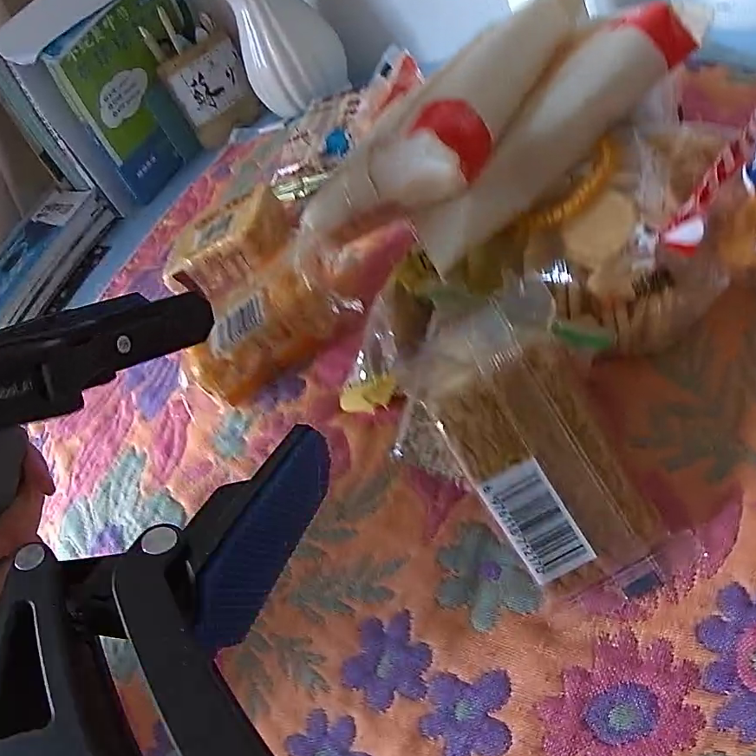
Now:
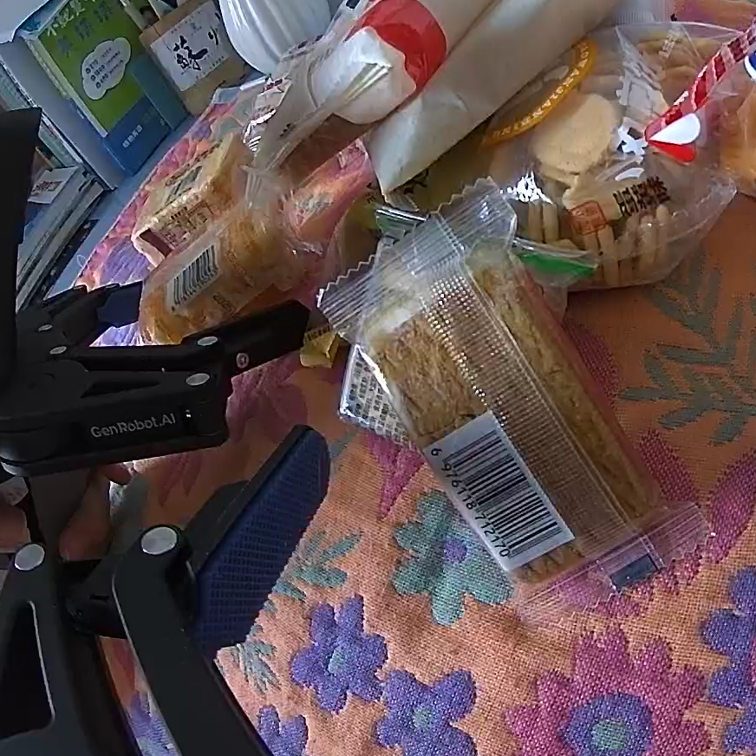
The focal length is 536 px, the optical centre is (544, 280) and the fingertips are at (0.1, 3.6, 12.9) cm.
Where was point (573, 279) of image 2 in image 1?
[596, 350]
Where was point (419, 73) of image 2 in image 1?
[469, 169]
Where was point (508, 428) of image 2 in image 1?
[547, 471]
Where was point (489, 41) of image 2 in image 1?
[529, 143]
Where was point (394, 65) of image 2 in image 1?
[451, 164]
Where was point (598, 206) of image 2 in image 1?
[616, 290]
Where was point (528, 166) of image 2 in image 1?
[558, 252]
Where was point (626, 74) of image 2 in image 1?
[642, 174]
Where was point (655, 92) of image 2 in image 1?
[666, 191]
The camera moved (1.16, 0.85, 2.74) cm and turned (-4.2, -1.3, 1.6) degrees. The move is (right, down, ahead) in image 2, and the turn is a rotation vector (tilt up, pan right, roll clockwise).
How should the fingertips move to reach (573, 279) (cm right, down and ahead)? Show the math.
In image 1: (596, 350)
Lens distortion: small
Corrected for the turn = (596, 350) rotated by (4.2, 1.3, -1.6) degrees = (609, 309)
Shift in x = 609 − 573 = 36 px
Pixels from centre = 609 − 544 = 65 px
Depth = (focal length × move right − pixels from centre × move ahead) / shift = (536 × 1.16 − 65 × 2.74) / 36 = (621.76 − 178.1) / 36 = 443.66 / 36 = 12.3 cm
Right of the camera = (x − centre x) × depth / focal length = (573 − 544) × 12.3 / 536 = 0.7 cm
Down from the camera = (y − centre y) × depth / focal length = (279 − 280) × 12.3 / 536 = 0.0 cm
Offset = (right, down, depth) − fingertips = (0.7, 0.0, 12.3) − (0.1, 3.6, 12.9) = (0.6, -3.6, -0.6) cm
If I closed now, would that point be between the fingertips? no
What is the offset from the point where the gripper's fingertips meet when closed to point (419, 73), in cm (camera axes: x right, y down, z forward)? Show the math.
In image 1: (469, 169)
Lens distortion: too large to triangulate
Depth ≈ 12.0 cm
Right of the camera ≈ -3.0 cm
Down from the camera ≈ -5.0 cm
Offset = (right, down, depth) − fingertips = (-3.0, -5.0, 12.0) − (0.1, 3.6, 12.9) = (-3.1, -8.6, -0.9) cm
If I closed now, would that point be between the fingertips? no
